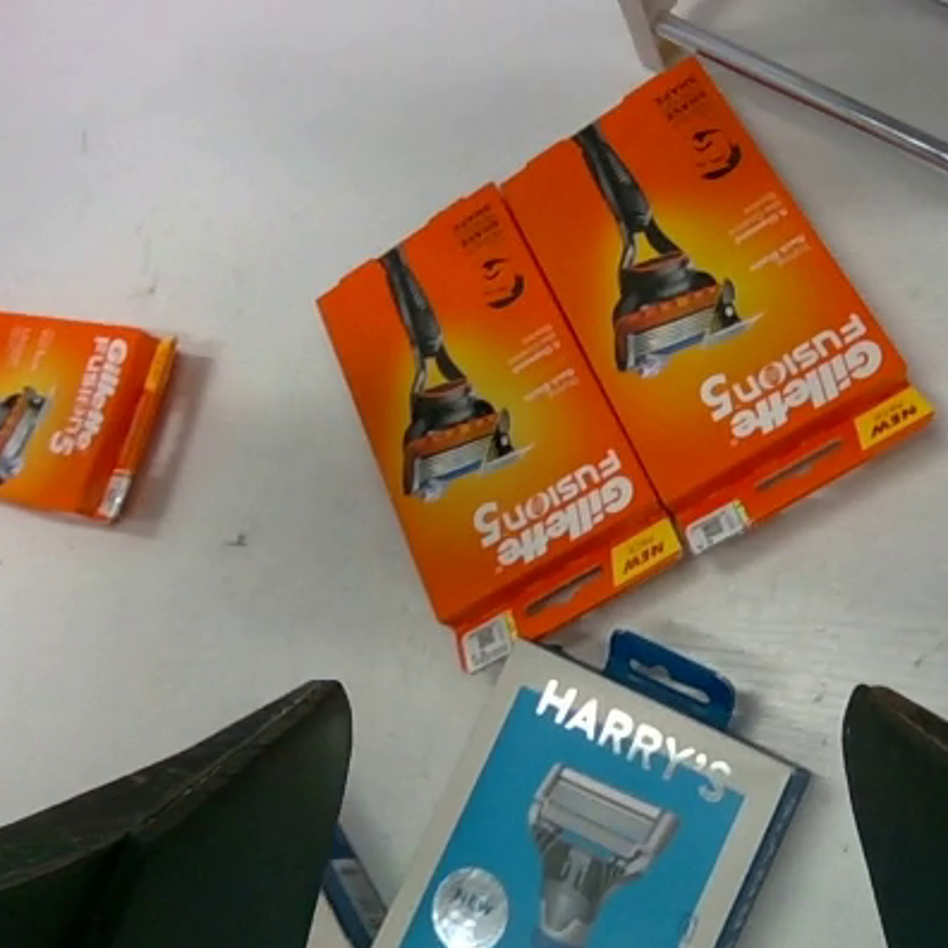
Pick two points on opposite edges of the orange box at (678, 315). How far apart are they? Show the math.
Real size ≈ 9.8 cm
Edges: (592, 364), (817, 237)
Size in the image = √((817 − 592)² + (364 − 237)²) = 258 px
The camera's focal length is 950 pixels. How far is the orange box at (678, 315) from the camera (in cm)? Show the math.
Depth = focal length × real size / size in the image = 950 × 9.8 / 258 = 36.1 cm
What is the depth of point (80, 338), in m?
0.483
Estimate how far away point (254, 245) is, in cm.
49.2
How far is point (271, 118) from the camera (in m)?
0.511
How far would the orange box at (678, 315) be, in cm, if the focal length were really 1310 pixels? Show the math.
Depth = focal length × real size / size in the image = 1310 × 9.8 / 258 = 49.8 cm
